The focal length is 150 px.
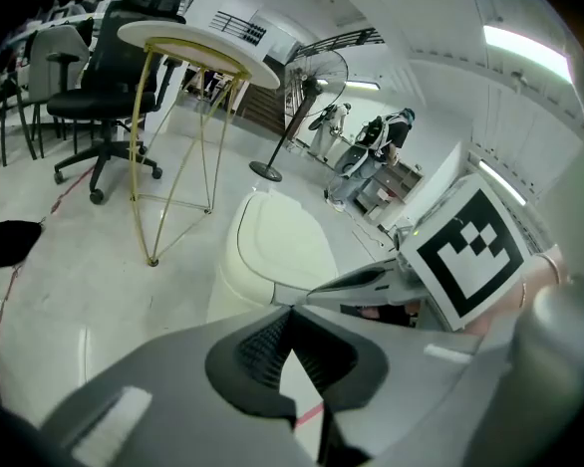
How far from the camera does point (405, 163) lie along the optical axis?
2.301 metres

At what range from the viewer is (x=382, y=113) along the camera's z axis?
264.4cm

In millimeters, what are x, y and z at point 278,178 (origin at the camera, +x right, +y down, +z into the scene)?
(-152, -619, 1631)

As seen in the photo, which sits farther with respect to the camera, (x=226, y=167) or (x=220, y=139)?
(x=220, y=139)

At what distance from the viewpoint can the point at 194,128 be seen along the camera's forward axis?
51.42 inches

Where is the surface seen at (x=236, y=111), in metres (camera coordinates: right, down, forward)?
(-1.173, -2.591, 2.551)

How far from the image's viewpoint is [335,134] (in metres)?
3.134

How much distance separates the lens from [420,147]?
2080 millimetres

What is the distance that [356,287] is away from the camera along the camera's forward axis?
12.7 centimetres

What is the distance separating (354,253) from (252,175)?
1.235 meters

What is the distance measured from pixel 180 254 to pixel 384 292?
657 millimetres

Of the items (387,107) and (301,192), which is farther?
(387,107)

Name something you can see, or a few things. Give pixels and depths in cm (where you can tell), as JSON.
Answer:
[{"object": "black office chair", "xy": [108, 90]}, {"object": "lid", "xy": [275, 243], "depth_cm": 23.4}, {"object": "gold-legged round table", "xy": [190, 52]}]

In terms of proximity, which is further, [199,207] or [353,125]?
[353,125]

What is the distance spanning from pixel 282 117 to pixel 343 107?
1.575 metres

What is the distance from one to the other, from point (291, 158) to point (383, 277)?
7.297 ft

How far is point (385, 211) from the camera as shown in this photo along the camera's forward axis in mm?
2429

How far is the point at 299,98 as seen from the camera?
10.514 ft
